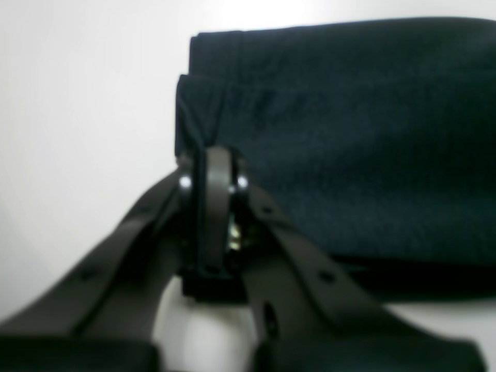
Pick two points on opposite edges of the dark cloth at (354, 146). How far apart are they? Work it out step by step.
True span ≈ 10.6 cm
Opposite edges: (354, 22), (354, 257)
Apparent span = 257 - 22 = 235 px
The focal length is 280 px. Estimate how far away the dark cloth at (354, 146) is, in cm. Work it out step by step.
Distance = focal length · true span / apparent span = 280 · 10.6 / 235 = 12.6 cm
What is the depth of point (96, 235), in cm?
15.9
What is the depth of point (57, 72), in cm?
16.0
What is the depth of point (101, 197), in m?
0.158
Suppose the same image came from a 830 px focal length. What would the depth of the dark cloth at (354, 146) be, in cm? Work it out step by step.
Distance = focal length · true span / apparent span = 830 · 10.6 / 235 = 37.4 cm
